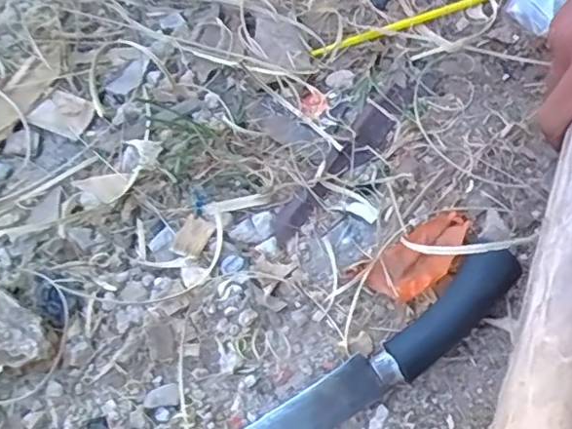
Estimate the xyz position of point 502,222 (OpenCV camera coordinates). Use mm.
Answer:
(153, 6, 415)

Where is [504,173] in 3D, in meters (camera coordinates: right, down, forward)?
(0.161, -0.031, 0.434)

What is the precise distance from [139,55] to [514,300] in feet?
1.129

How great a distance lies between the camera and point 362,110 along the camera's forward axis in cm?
47.2

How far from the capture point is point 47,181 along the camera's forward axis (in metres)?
0.457

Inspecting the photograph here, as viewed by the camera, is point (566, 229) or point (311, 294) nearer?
point (566, 229)

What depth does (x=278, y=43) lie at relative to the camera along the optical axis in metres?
0.505

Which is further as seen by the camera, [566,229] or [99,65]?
[99,65]

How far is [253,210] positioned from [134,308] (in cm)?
10.5

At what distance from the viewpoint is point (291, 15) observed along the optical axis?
52.0 centimetres

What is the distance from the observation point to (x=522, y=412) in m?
0.239

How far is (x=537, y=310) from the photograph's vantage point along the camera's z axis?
0.865 feet

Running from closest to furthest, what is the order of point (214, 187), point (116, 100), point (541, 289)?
point (541, 289)
point (214, 187)
point (116, 100)

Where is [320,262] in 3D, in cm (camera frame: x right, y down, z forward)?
(2.4, 3.4, 41.8)

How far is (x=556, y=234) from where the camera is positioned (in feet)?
0.929

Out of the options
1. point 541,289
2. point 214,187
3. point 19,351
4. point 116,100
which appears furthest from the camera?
point 116,100

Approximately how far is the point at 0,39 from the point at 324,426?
1.344 ft

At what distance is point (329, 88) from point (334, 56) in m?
0.028

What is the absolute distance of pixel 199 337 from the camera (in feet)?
1.318

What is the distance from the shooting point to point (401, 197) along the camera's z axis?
43.6 cm

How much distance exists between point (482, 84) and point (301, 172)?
17.0 cm

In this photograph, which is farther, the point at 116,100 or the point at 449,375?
the point at 116,100

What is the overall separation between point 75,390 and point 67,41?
284 millimetres
